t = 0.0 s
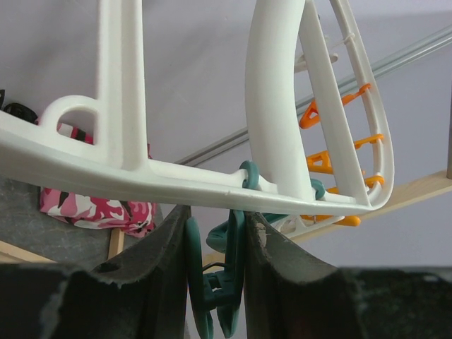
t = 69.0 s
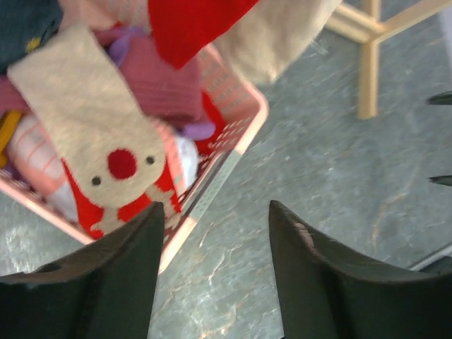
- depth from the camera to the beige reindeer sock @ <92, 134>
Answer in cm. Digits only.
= 21.7
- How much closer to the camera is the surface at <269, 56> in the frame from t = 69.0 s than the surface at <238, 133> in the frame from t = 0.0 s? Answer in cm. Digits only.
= 60.8
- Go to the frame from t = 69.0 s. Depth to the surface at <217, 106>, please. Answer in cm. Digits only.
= 35.9
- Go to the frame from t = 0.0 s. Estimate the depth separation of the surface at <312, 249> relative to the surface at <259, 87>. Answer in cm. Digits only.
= 56.0
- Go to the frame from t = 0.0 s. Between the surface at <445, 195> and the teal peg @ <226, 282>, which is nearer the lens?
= teal peg @ <226, 282>
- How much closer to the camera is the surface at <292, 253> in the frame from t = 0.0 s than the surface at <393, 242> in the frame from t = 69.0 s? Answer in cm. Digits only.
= 41.8
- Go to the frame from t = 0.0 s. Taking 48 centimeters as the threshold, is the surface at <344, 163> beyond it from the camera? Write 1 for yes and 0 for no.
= 0
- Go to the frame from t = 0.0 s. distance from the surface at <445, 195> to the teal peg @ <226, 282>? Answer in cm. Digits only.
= 68.6
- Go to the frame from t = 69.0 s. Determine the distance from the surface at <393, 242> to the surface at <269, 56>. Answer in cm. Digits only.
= 42.4
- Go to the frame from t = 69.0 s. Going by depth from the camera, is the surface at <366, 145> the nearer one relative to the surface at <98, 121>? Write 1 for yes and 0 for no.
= 0
